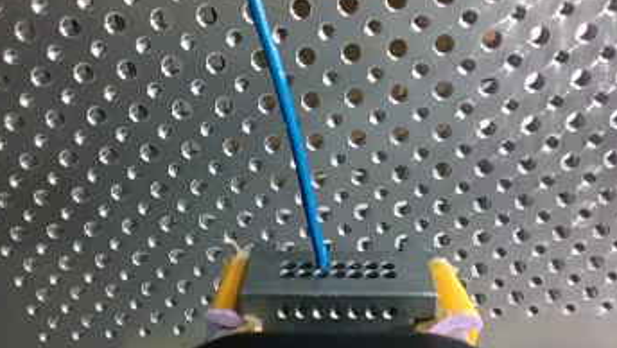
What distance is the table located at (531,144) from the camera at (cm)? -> 24.9 cm
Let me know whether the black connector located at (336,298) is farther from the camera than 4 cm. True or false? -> True
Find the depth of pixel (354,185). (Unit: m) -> 0.264 m
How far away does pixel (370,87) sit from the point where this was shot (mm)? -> 242 mm
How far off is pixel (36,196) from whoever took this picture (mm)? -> 278 mm
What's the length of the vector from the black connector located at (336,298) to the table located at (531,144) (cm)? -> 17.7 cm
